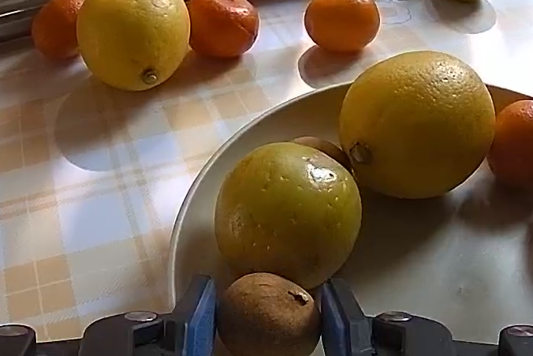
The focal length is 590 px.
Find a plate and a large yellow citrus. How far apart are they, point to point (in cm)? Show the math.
Plate: at (479, 259), depth: about 20.4 cm
Large yellow citrus: at (418, 117), depth: about 19.7 cm
Difference across the image: about 5.7 cm
Depth difference = 20.4 - 19.7 = 0.7 cm
Total distance = sqrt(difference across the image^2 + depth difference^2) = sqrt(5.7^2 + 0.7^2) = 5.7 cm
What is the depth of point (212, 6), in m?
0.288
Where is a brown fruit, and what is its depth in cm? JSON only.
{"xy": [265, 316], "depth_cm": 13.3}
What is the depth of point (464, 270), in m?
0.201
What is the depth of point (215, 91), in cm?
28.5
